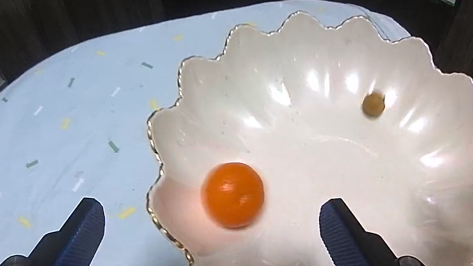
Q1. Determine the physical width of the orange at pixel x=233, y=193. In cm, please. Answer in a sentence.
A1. The width across the orange at pixel x=233, y=193 works out to 4.2 centimeters.

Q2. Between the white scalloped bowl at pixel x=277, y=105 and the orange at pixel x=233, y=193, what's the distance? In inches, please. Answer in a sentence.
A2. The Euclidean distance from the white scalloped bowl at pixel x=277, y=105 to the orange at pixel x=233, y=193 measures 4.5 inches.

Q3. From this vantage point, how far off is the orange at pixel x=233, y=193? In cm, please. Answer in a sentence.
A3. Along the camera's viewing axis, the orange at pixel x=233, y=193 is 19.1 centimeters out.

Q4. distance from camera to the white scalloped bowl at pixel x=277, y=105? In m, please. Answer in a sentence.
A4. From where the picture was taken, the white scalloped bowl at pixel x=277, y=105 is about 0.275 meters away.

